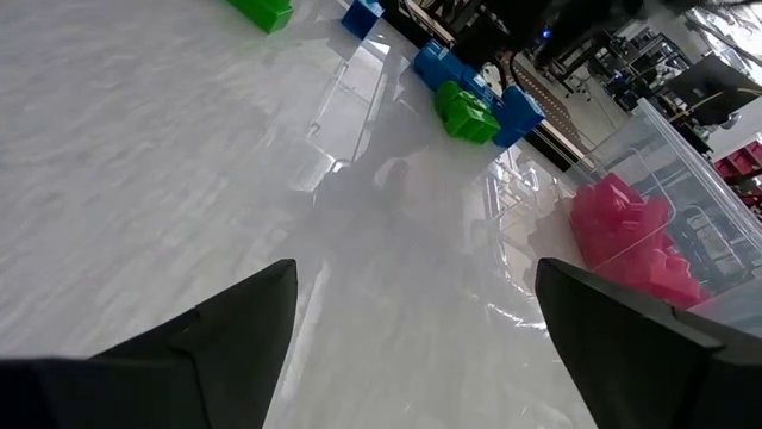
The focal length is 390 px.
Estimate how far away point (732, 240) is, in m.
0.342
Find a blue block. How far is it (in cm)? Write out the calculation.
Position in the image: (437, 66)
Edge pixels: (420, 50), (449, 79)
Apparent span = sqrt((449 - 420)^2 + (79 - 50)^2) = 41 px
True span: about 5.1 cm
Depth = focal length * true span / apparent span = 390 * 5.1 / 41 = 48.5 cm
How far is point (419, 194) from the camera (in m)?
0.332
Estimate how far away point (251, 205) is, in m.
0.216
